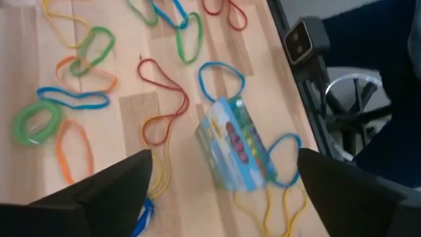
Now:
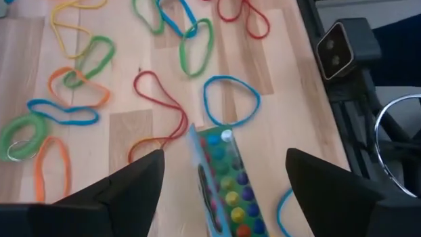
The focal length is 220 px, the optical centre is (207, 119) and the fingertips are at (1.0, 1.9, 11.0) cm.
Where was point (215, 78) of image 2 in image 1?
[207, 64]
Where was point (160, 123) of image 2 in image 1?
[165, 103]
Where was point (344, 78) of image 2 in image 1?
[305, 63]
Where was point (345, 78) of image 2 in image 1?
[306, 63]
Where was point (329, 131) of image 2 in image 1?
[296, 103]
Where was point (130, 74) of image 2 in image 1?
[132, 62]
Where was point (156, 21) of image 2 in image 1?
[150, 13]
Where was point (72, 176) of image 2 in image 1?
[92, 154]
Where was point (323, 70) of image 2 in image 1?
[290, 56]
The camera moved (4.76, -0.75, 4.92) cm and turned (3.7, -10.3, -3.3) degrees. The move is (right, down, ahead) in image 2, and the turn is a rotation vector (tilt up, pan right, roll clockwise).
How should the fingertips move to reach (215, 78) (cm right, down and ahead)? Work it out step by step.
Same point in image 1: (207, 64)
Lens distortion: small
With the camera's turn undone = (207, 64) rotated by (-3.7, 10.3, 3.3) degrees = (249, 79)
Parallax in x = 249 − 215 = 34 px
Pixels from centre = 249 − 207 = 42 px
Depth = (focal length × move right − pixels from centre × move ahead) / parallax = (220 × 4.76 − 42 × 4.92) / 34 = (1047.2 − 206.64) / 34 = 840.56 / 34 = 24.7 cm
Right of the camera = (x − centre x) × depth / focal length = (215 − 207) × 24.7 / 220 = 0.9 cm
Down from the camera = (y − centre y) × depth / focal length = (78 − 119) × 24.7 / 220 = -4.6 cm
From the fingertips = (right, down, depth) − fingertips = (0.9, -4.6, 24.7) − (1.0, 1.9, 11.0) = (-0.1, -6.5, 13.7) cm
If I closed now, would that point be between the fingertips? no
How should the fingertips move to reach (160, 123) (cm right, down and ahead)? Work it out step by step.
Same point in image 1: (165, 103)
Lens distortion: small
With the camera's turn undone = (165, 103) rotated by (-3.7, 10.3, 3.3) degrees = (206, 116)
Parallax in x = 206 − 160 = 46 px
Pixels from centre = 206 − 207 = -1 px
Depth = (focal length × move right − pixels from centre × move ahead) / parallax = (220 × 4.76 − (-1) × 4.92) / 46 = (1047.2 − (-4.92)) / 46 = 1052.12 / 46 = 22.9 cm
Right of the camera = (x − centre x) × depth / focal length = (160 − 207) × 22.9 / 220 = -4.9 cm
Down from the camera = (y − centre y) × depth / focal length = (123 − 119) × 22.9 / 220 = 0.4 cm
From the fingertips = (right, down, depth) − fingertips = (-4.9, 0.4, 22.9) − (1.0, 1.9, 11.0) = (-5.9, -1.5, 11.9) cm
If I closed now, would that point be between the fingertips? no
